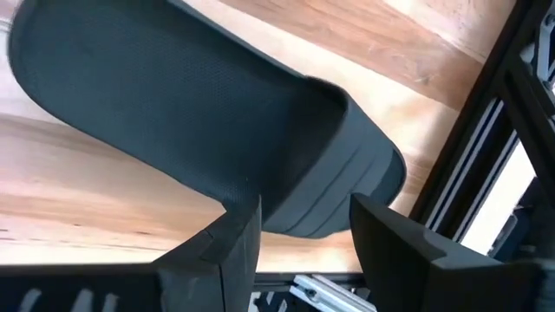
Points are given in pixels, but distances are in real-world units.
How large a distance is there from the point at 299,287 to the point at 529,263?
236 millimetres

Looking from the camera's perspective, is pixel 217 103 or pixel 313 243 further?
pixel 313 243

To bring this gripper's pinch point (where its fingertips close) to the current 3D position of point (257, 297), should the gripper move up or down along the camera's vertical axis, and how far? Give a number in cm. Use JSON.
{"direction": "down", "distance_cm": 10.0}

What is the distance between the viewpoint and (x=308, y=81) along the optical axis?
0.577ft

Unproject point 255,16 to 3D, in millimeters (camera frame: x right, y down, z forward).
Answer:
(-16, -81, 162)

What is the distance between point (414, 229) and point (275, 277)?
0.634 ft

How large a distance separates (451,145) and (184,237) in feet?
0.808

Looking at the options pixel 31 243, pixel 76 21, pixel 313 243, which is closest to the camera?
pixel 76 21

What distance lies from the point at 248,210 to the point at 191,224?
4.74 inches

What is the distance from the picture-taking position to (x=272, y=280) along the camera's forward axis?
0.242 meters

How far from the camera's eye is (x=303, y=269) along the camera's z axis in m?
0.256

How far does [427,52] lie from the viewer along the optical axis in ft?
0.718

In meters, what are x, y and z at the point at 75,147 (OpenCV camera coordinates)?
(-0.112, -0.005, 0.151)

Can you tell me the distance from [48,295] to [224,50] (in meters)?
0.144

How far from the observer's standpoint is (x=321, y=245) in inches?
9.99

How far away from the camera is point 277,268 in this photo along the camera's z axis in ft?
0.797

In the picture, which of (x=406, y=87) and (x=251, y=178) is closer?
(x=251, y=178)

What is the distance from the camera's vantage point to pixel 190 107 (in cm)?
16.3

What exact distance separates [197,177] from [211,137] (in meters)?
0.028

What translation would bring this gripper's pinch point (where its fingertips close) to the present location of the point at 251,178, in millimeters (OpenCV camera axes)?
(-32, -3, 84)

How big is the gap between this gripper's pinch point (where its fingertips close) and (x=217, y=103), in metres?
0.092

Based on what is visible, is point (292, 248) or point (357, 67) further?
point (292, 248)

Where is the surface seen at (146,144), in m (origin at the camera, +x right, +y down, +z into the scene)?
(-0.078, -0.007, 0.162)

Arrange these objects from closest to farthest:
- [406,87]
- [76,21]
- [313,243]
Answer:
[76,21] < [406,87] < [313,243]

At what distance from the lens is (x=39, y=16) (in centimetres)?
12.5

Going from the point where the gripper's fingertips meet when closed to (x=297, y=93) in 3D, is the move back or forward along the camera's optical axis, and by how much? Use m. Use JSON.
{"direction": "forward", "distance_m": 0.072}

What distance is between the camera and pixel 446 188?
0.881 feet
